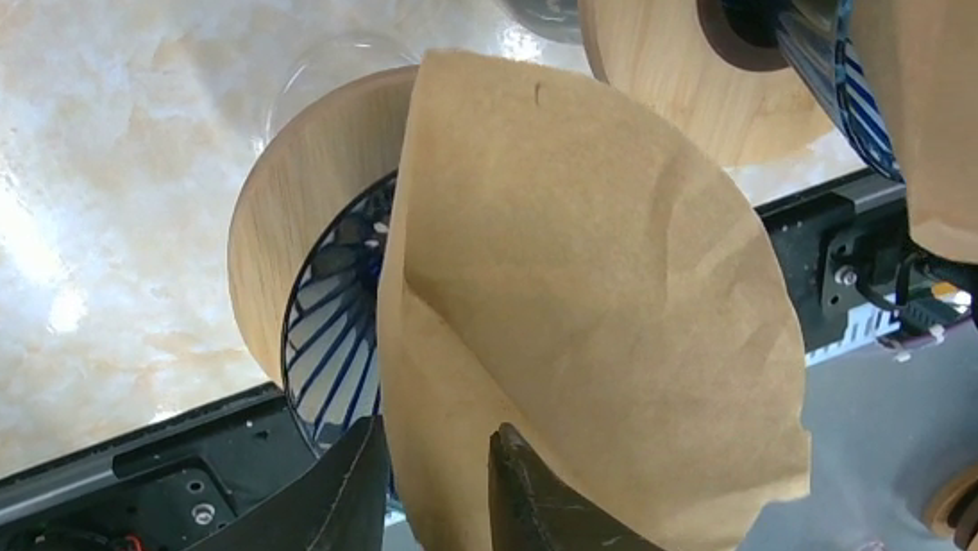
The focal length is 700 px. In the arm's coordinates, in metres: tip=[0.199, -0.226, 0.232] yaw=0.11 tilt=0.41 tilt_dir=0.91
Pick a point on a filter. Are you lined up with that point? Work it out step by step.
Filter: at (599, 315)
Spot straight below the gripper: (433, 441)
Offset right in the picture ~ 0.044 m
Offset up in the picture ~ 0.015 m
Picture right, in the arm's axes = (cos(yaw), sin(yaw)) = (cos(0.11), sin(0.11)) = (0.994, 0.110)
Picture up, in the arm's axes = (-sin(yaw), cos(yaw)) = (-0.110, 0.994)
Move = offset right * picture right + offset up * picture up = 0.044 * (0.994, 0.110) + 0.015 * (-0.110, 0.994) = (0.042, 0.020) m
Goal = tip + move = (0.199, -0.226) + (0.042, 0.020) = (0.241, -0.206) m
Length of the move = sqrt(0.042**2 + 0.020**2) = 0.047 m
Lined up (within 0.02 m)? 0.047 >= 0.02, so no
